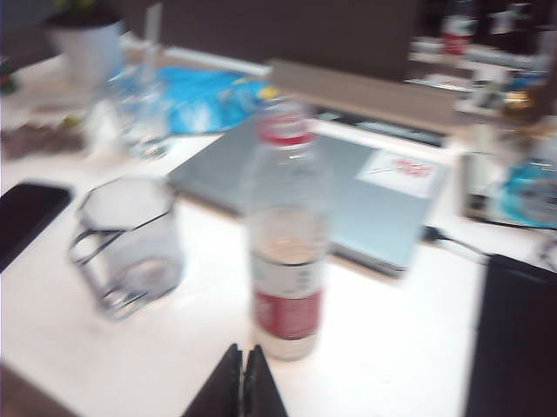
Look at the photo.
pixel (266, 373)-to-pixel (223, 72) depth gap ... 71cm
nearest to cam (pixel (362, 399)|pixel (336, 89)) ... pixel (362, 399)
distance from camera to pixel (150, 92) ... 53cm
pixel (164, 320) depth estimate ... 37cm
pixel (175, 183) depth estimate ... 52cm
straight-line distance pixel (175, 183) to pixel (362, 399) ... 34cm
